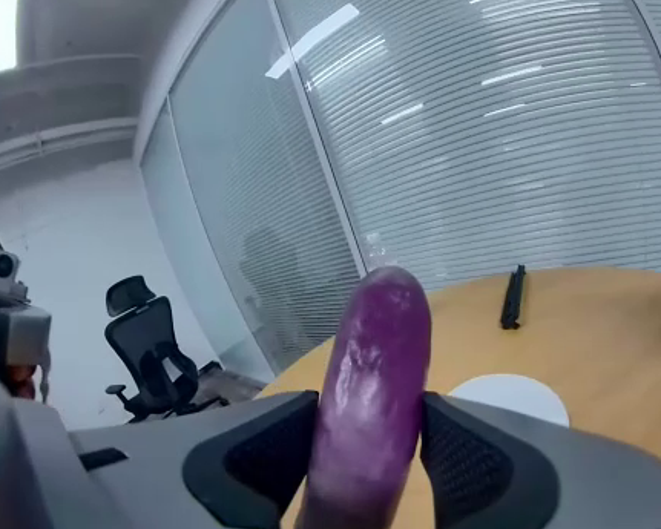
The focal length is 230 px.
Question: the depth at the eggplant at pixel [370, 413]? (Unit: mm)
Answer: about 74 millimetres

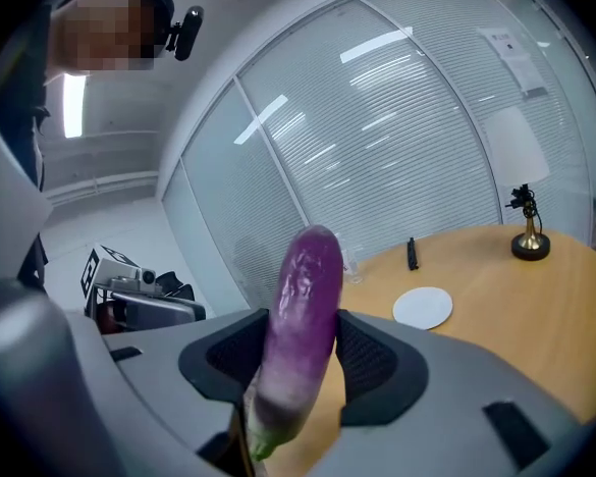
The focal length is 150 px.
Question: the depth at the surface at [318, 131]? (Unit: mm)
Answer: about 760 millimetres

